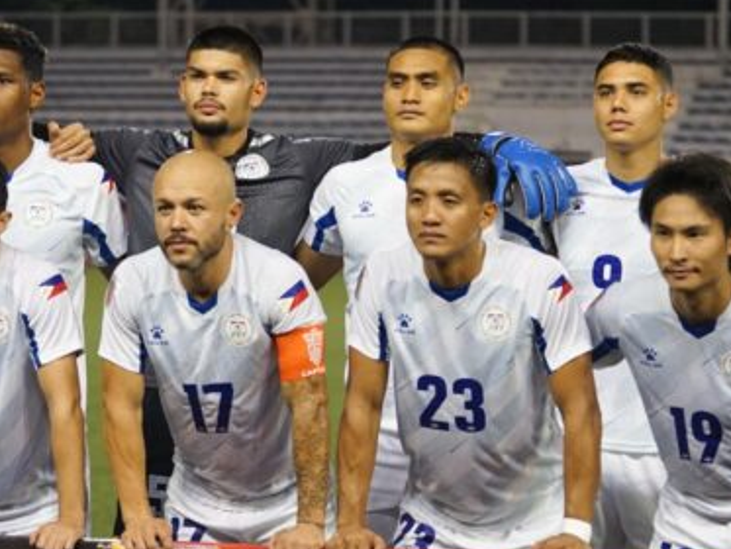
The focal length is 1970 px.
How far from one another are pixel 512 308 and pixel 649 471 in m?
1.19

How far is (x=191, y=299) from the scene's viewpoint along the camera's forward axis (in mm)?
5771

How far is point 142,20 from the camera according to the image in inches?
1639

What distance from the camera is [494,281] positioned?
5626 mm

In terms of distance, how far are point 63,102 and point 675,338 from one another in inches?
1430

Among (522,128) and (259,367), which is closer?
(259,367)

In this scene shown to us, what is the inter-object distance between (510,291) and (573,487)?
2.01 feet

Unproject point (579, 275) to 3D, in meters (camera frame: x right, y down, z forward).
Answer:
(0.70, 0.00, 6.50)

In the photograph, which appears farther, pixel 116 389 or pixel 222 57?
pixel 222 57

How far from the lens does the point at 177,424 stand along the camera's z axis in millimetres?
5976

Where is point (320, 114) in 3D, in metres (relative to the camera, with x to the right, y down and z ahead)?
(-0.91, -3.22, 39.72)

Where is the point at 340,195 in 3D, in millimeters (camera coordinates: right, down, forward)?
(-88, -274, 6814)

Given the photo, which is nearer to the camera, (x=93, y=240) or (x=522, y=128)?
(x=93, y=240)

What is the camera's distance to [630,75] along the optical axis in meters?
6.46

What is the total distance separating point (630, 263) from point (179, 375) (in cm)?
157

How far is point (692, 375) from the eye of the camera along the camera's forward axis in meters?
5.53

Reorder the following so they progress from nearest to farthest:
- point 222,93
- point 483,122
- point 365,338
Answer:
point 365,338
point 222,93
point 483,122

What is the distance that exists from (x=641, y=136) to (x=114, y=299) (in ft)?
6.13

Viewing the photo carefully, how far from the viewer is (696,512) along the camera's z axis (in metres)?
5.67

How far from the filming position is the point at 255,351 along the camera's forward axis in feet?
19.1

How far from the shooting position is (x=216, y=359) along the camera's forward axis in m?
5.81

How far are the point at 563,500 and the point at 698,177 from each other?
3.58ft

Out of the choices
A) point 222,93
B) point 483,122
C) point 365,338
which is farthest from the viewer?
point 483,122
